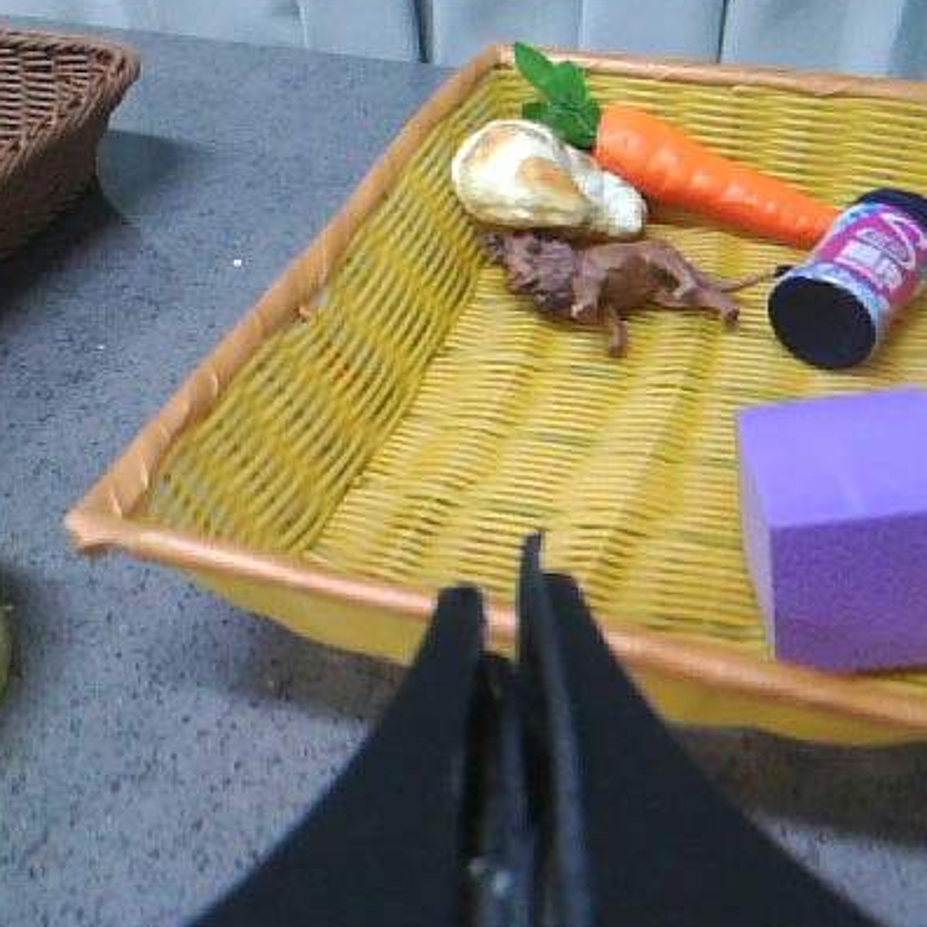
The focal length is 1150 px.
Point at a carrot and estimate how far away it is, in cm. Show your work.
Position in the image: (644, 148)
Opposite edges: (642, 191), (677, 127)
Span in the image = √((677 − 642)² + (191 − 127)²) = 73 px
Real span ≈ 3.5 cm
Distance from the camera = focal length × real span / span in the image = 1150 × 3.5 / 73 = 55.1 cm
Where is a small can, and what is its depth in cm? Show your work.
Position in the image: (832, 310)
Opposite edges: (824, 239), (899, 309)
Span in the image = √((899 − 824)² + (309 − 239)²) = 103 px
Real span ≈ 4.2 cm
Distance from the camera = focal length × real span / span in the image = 1150 × 4.2 / 103 = 46.9 cm
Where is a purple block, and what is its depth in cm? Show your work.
Position in the image: (862, 488)
Opposite edges: (853, 396), (884, 668)
Span in the image = √((884 − 853)² + (668 − 396)²) = 274 px
Real span ≈ 8.1 cm
Distance from the camera = focal length × real span / span in the image = 1150 × 8.1 / 274 = 34.0 cm
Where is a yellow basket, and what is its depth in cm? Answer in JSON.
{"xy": [364, 452], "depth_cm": 43.8}
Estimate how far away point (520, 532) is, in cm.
40.7
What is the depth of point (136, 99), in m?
0.728
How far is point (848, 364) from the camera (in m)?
0.475
